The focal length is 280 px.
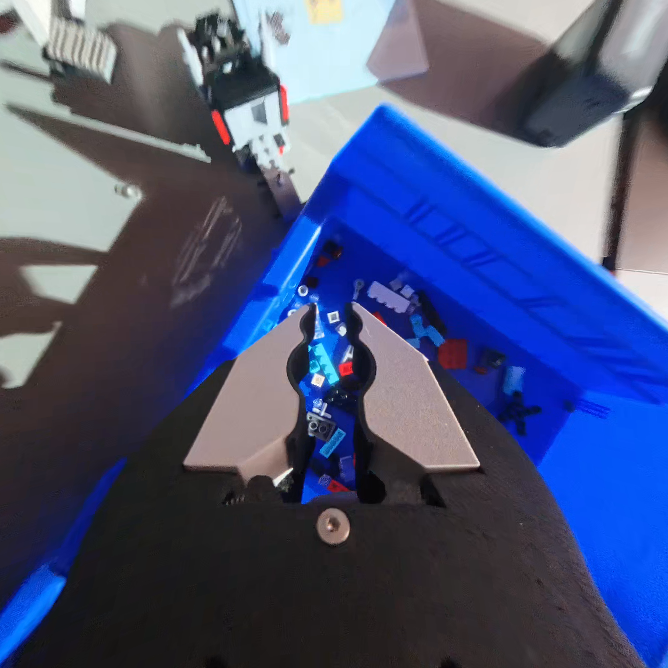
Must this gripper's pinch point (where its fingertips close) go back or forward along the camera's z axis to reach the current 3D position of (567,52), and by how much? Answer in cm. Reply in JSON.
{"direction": "forward", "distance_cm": 4.1}

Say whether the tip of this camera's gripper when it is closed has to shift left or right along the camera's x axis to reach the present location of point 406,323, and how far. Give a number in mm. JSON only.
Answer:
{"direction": "right", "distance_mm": 60}

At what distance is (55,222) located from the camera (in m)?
0.19

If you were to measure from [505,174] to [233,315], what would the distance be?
24.5 centimetres

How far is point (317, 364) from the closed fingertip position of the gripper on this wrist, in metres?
0.07

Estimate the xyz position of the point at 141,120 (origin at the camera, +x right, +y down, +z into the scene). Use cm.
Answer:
(-13.4, -14.9, 19.5)

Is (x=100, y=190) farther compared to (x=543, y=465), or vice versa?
(x=543, y=465)

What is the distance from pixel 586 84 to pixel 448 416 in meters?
0.24

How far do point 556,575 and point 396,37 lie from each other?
1.017 feet

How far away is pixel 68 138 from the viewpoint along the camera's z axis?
0.624 feet

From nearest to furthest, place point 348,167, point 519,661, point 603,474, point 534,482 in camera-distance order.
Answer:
point 519,661 < point 534,482 < point 348,167 < point 603,474

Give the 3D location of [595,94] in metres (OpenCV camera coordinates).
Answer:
(0.168, -0.153, 0.180)

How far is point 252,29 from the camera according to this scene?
19.7 cm

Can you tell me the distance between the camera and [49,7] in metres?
0.13

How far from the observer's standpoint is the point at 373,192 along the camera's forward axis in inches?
6.42

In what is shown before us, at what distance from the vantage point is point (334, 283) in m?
0.22

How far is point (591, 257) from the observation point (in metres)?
0.24

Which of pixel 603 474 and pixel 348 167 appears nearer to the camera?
pixel 348 167

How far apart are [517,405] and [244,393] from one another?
0.774 feet

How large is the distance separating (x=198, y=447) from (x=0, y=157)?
26.7 cm

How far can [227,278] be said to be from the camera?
0.21 meters

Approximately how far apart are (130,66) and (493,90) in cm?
26.7

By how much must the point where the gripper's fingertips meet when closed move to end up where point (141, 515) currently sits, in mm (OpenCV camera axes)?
(-36, 50, -98)

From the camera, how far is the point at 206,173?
0.664 feet

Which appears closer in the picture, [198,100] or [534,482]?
[534,482]

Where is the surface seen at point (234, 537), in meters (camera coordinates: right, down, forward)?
(-0.017, 0.035, 0.049)

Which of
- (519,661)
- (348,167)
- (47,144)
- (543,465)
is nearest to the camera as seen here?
(519,661)
